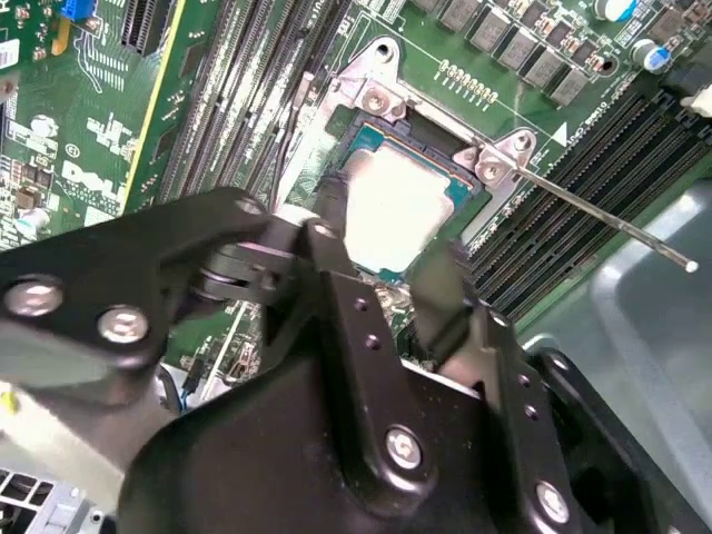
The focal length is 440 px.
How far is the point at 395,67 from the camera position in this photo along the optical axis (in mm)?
138

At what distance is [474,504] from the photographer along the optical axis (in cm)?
6.8

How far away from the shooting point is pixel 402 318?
8.00 inches

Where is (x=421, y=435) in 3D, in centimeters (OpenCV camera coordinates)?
(1.0, 2.5, 6.5)

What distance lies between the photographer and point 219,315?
21.2cm

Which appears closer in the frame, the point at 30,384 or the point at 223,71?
the point at 30,384

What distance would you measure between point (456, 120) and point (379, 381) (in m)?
0.10

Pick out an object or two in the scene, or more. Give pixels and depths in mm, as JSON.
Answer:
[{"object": "thin locking lever", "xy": [606, 220], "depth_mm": 111}, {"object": "cpu", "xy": [403, 200], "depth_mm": 158}]

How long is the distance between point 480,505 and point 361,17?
0.13m

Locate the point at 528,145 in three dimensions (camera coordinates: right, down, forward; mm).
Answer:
(60, -41, 152)

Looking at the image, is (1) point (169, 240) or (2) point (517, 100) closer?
(1) point (169, 240)

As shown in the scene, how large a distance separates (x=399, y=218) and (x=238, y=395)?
10.9cm

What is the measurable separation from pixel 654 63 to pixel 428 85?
65 millimetres

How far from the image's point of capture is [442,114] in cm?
14.3

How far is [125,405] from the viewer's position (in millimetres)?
63

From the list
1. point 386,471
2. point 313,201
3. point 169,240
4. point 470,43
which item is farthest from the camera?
point 313,201

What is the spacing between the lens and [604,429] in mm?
94

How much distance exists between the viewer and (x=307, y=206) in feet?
0.55
